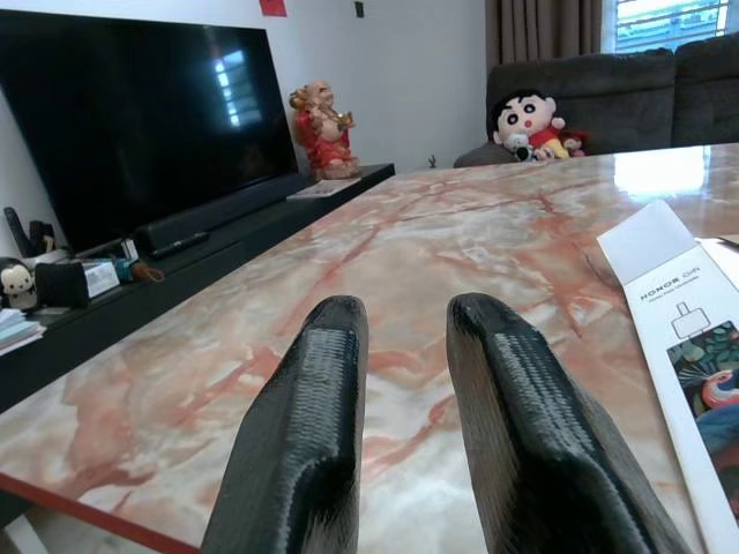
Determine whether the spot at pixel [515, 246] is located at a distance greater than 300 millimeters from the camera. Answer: Yes.
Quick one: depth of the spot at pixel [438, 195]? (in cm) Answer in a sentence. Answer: From the lens, the spot at pixel [438, 195] is about 77.9 centimeters away.
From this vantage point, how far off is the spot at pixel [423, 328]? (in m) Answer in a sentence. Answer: The spot at pixel [423, 328] appears at a camera distance of 0.369 meters.
